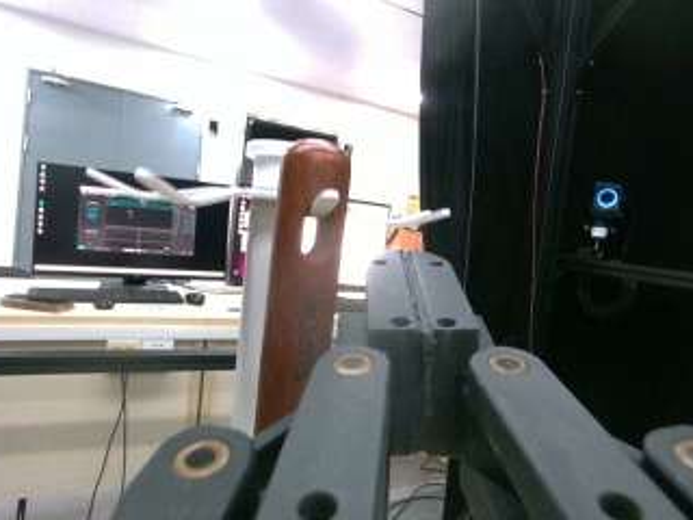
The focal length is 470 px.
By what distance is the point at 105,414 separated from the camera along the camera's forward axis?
1277 mm

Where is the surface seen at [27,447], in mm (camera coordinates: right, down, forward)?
(-818, 480, 1212)

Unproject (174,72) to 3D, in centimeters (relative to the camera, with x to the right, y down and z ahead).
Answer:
(-136.8, -149.1, 374.4)

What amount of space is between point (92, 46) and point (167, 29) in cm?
57.3

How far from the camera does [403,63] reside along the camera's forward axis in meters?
3.90

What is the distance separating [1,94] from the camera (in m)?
3.36

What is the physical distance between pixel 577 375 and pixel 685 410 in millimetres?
301

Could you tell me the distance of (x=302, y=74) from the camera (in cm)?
406.8

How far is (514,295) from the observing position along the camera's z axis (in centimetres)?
134.9

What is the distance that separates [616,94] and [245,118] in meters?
3.18

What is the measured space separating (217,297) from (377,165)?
9.989 feet

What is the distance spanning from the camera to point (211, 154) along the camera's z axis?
3875 millimetres

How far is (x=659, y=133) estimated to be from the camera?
1.11 m

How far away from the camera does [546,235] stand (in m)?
1.28

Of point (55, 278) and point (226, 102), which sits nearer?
point (55, 278)

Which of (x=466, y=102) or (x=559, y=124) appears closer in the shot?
(x=559, y=124)

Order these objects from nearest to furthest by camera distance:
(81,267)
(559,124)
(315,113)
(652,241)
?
1. (652,241)
2. (559,124)
3. (81,267)
4. (315,113)
